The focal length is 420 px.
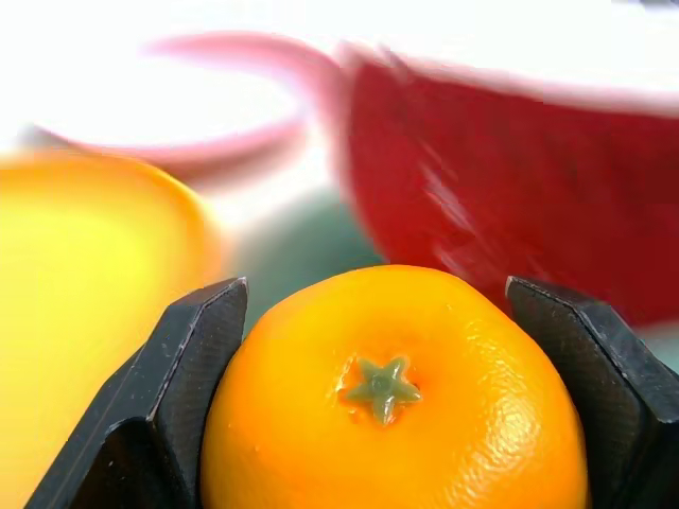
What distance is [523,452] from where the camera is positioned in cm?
6.1

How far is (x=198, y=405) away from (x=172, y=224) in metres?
0.152

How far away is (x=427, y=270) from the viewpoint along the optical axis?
88 mm

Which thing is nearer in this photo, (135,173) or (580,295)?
(580,295)

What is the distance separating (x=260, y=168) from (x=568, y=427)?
21.3 centimetres

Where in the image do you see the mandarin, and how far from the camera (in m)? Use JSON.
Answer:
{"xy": [393, 397], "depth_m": 0.068}

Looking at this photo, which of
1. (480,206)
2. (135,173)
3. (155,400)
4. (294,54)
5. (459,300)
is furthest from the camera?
(294,54)

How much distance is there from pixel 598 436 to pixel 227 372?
0.063 meters

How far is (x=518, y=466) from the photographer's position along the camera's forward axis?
59 millimetres

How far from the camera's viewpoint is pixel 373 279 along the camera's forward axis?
0.281ft

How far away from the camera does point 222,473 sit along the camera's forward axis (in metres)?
0.065

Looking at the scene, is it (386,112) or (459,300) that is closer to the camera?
(459,300)

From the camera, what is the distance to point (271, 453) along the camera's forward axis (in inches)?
2.47

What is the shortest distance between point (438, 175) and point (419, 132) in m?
0.017

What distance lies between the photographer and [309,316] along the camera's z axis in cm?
7.9

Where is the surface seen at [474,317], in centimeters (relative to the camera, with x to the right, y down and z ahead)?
(2.4, 1.1, 7.5)

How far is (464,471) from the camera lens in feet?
0.192

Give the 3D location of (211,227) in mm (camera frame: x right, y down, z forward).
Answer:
(-62, -14, 202)
